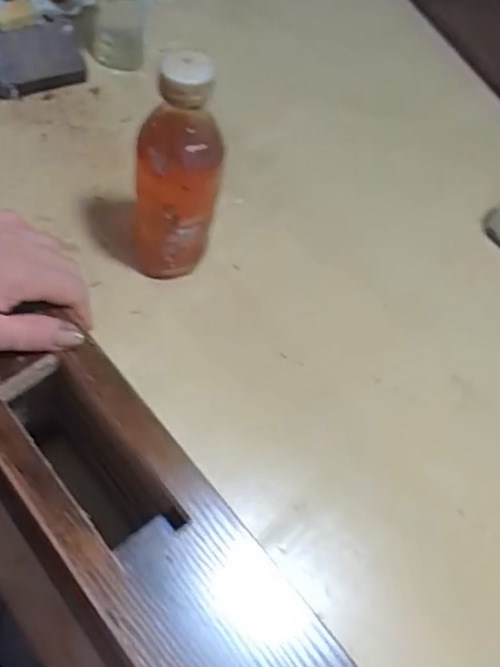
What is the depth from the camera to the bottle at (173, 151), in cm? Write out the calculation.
Opposite edges: (186, 49), (176, 277)
Physical span parallel to the image plane ~ 18.8 cm
Span in pixels = sqrt((186 - 176)**2 + (277 - 49)**2) = 228 px
Focal length ~ 600 px
Distance = focal length * physical span / span in pixels = 600 * 18.8 / 228 = 49.5 cm
